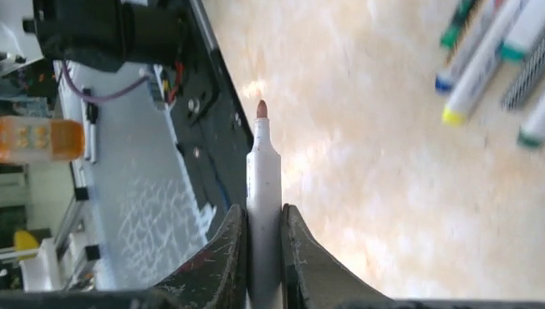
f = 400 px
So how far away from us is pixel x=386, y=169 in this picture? About 25.6cm.
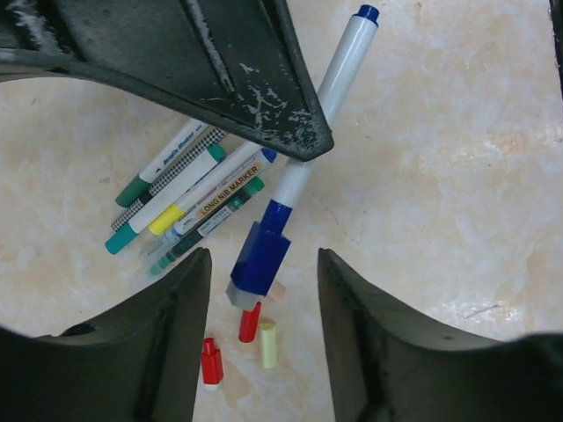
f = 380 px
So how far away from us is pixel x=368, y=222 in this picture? About 25.4cm.
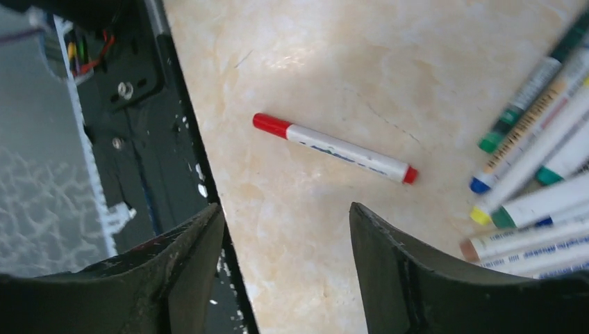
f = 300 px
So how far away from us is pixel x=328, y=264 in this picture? About 21.9cm.
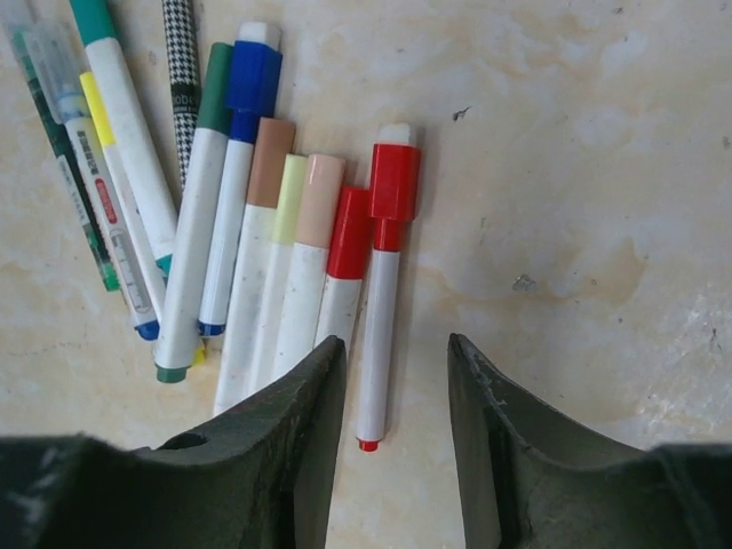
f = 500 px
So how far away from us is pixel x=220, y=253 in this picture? About 18.4cm.
